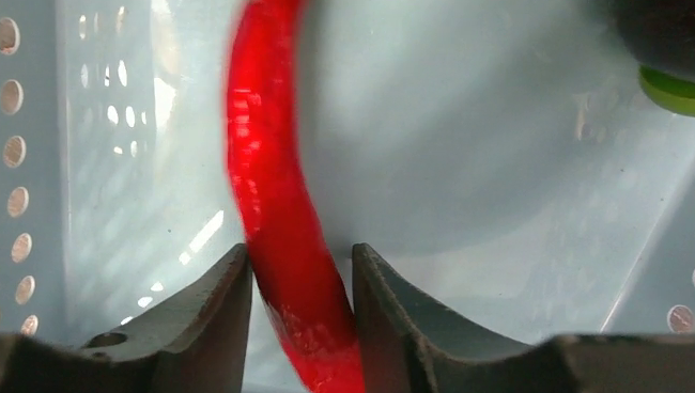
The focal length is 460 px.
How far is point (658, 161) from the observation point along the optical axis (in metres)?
0.14

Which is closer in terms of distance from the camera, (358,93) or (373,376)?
(373,376)

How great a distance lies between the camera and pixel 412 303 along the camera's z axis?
9.3 centimetres

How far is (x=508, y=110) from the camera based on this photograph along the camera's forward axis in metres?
0.14

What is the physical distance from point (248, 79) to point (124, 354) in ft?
0.25

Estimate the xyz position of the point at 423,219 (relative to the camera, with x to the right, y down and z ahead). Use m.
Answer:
(0.024, 0.007, 0.150)

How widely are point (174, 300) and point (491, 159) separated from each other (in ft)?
0.33

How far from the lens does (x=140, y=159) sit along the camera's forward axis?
138 millimetres

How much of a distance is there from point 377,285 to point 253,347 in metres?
0.08

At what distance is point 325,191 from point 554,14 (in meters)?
0.08

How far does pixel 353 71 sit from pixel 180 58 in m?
0.05

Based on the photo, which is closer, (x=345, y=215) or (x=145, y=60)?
(x=145, y=60)

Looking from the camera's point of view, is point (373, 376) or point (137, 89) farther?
point (137, 89)

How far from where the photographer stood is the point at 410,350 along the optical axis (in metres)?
0.07

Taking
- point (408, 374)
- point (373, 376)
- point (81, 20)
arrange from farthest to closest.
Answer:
point (81, 20) → point (373, 376) → point (408, 374)

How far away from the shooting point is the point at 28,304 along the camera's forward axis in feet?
0.43

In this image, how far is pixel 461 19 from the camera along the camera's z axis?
5.00 inches

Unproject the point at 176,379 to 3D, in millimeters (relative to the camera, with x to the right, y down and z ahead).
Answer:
(-22, 24, 59)

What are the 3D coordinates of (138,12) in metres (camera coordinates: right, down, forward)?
(-0.057, -0.051, 0.122)

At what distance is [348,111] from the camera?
0.445ft

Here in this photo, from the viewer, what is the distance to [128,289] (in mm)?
157

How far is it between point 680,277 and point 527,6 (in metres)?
0.09

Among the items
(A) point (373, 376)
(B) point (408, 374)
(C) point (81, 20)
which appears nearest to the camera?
(B) point (408, 374)
